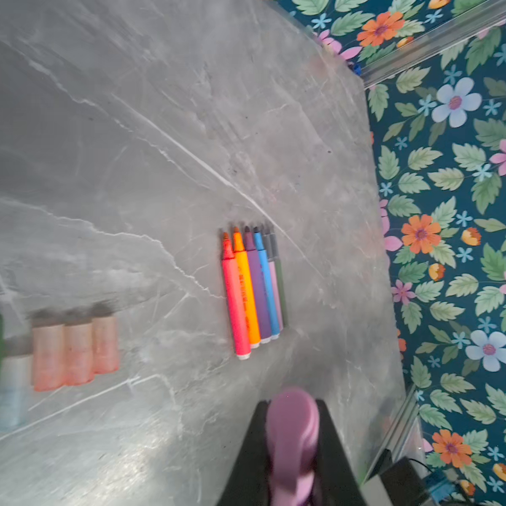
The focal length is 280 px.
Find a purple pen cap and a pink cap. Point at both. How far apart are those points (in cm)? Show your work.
Purple pen cap: pixel (292, 418), depth ≈ 7.3 cm
Pink cap: pixel (47, 336), depth ≈ 17.4 cm
Gap in the image plane ≈ 15.1 cm
Depth gap = 17.4 - 7.3 = 10.1 cm
Straight-line distance = √(gap in the image plane² + depth gap²) = √(15.1² + 10.1²) = 18.2 cm
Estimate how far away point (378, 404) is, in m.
0.566
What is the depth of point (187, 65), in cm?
28.4
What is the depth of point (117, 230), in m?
0.221
